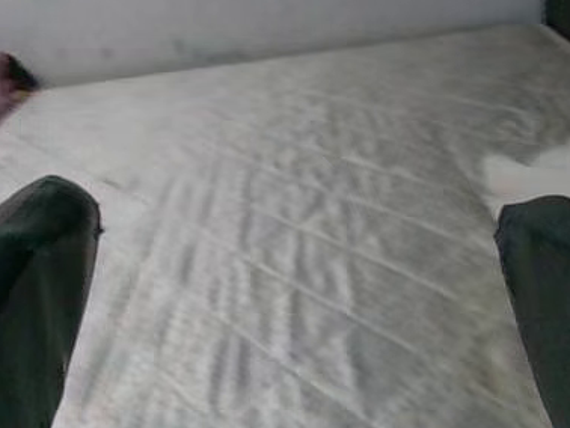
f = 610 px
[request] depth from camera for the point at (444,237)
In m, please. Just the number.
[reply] 0.79
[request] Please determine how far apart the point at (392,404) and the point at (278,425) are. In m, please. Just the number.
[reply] 0.11
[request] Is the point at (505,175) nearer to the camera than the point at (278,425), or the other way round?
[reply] point at (278,425)
